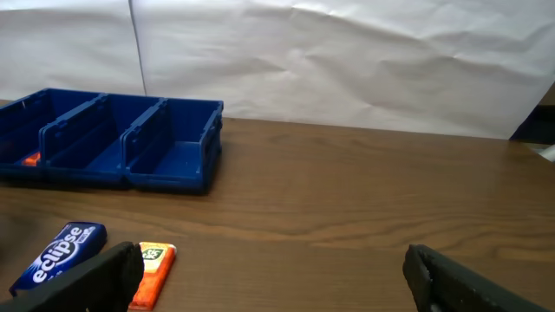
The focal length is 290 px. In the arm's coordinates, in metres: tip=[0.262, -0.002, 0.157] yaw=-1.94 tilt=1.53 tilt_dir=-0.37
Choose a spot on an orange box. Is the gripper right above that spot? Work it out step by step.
Orange box: pixel (153, 265)
Spot straight below the gripper: below the image
Offset right in the image ≈ -0.107 m
Offset up in the image ≈ 0.104 m
Image right, in the arm's axes = (cos(yaw), sin(yaw)) = (cos(-1.94), sin(-1.94)) = (-0.361, -0.933)
Image up, in the arm's axes = (-sin(yaw), cos(yaw)) = (0.933, -0.361)
Move = offset right · image right + offset up · image up = -0.107 · (-0.361, -0.933) + 0.104 · (0.933, -0.361) = (0.136, 0.062) m
New position = tip + move = (0.262, -0.002) + (0.136, 0.062) = (0.398, 0.060) m
Length of the move = √(0.136² + 0.062²) = 0.149 m
Lined up (within 0.02 m)? 0.149 ≥ 0.02, so no
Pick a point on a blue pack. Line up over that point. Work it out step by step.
Blue pack: pixel (56, 255)
Spot straight below the gripper: below the image
Offset right in the image ≈ -0.192 m
Offset up in the image ≈ 0.102 m
Image right, in the arm's axes = (cos(yaw), sin(yaw)) = (cos(-1.94), sin(-1.94)) = (-0.361, -0.933)
Image up, in the arm's axes = (-sin(yaw), cos(yaw)) = (0.933, -0.361)
Move = offset right · image right + offset up · image up = -0.192 · (-0.361, -0.933) + 0.102 · (0.933, -0.361) = (0.164, 0.142) m
New position = tip + move = (0.262, -0.002) + (0.164, 0.142) = (0.426, 0.140) m
Length of the move = √(0.164² + 0.142²) = 0.217 m
Already lined up (within 0.02 m)? 0.217 ≥ 0.02, so no
